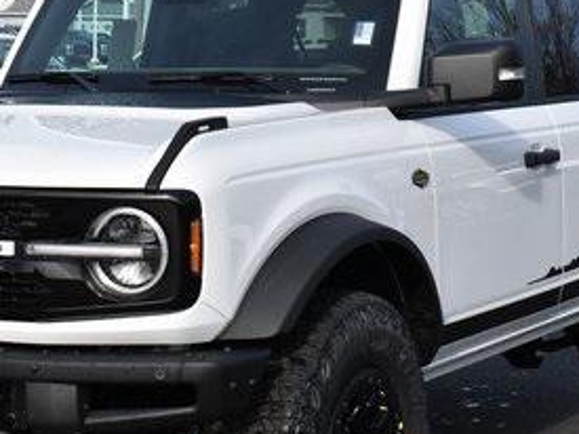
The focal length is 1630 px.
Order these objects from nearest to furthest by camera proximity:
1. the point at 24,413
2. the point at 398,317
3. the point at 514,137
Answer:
the point at 24,413
the point at 398,317
the point at 514,137

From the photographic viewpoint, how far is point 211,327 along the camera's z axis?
396 centimetres

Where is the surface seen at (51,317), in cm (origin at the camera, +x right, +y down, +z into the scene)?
(-58, 24, 397)

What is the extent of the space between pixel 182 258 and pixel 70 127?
73 cm

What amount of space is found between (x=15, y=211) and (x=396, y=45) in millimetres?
1654

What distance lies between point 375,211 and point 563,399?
3181mm

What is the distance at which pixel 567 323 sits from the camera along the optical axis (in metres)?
6.16

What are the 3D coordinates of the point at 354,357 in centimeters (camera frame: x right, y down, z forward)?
(17, 37, 436)

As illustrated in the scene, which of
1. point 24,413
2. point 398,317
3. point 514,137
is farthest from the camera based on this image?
point 514,137

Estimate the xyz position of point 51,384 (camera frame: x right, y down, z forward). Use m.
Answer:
(-0.57, 0.40, 3.90)

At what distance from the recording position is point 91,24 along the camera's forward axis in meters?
5.80

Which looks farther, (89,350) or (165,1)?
(165,1)

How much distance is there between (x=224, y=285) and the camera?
397 centimetres

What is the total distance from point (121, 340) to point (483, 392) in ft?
12.8

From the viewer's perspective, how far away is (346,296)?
4481 mm

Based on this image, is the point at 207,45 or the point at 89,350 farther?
the point at 207,45

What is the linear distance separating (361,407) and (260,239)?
2.16 feet

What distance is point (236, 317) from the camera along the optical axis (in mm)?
4016

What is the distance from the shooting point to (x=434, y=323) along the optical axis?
4965mm

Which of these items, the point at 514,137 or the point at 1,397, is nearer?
the point at 1,397

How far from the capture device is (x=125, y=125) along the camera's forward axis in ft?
14.4

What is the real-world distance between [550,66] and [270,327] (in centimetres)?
249

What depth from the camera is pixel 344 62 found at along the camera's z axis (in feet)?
17.0
